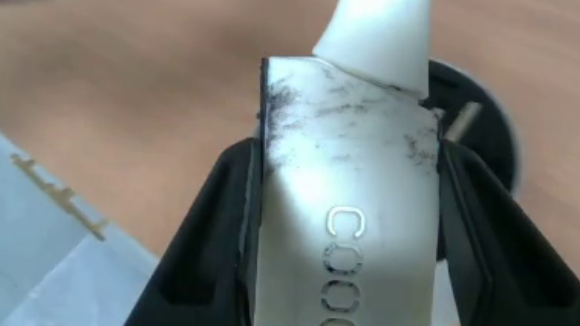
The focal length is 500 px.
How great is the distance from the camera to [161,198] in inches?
21.04

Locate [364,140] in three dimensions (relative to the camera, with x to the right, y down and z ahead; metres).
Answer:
(0.019, -0.006, 0.126)

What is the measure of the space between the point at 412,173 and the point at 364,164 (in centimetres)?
1.2

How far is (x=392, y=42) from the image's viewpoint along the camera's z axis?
0.129m

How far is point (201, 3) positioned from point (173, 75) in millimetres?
142

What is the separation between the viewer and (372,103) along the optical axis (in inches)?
5.07

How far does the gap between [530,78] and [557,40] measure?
2.85 inches

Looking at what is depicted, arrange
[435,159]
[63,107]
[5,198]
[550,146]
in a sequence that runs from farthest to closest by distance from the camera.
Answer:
[5,198], [63,107], [550,146], [435,159]

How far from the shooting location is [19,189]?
121.0 cm

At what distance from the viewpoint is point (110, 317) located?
54.93 inches

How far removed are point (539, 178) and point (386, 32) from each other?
40.8 centimetres

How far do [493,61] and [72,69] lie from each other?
538mm

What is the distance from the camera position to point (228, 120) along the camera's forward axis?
1.908ft

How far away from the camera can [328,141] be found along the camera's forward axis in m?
0.126

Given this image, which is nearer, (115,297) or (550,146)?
(550,146)

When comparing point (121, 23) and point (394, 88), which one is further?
point (121, 23)

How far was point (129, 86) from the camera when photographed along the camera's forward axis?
0.645 meters

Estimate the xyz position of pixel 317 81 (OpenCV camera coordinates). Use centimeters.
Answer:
(0.7, -2.1, 13.0)

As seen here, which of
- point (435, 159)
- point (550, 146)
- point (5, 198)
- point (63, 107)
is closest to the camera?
point (435, 159)

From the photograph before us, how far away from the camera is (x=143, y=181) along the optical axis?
553 mm

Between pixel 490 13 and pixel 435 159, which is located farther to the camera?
pixel 490 13

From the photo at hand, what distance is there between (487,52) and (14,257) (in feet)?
4.159

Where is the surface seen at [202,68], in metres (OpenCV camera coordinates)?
(-0.109, -0.120, 0.642)
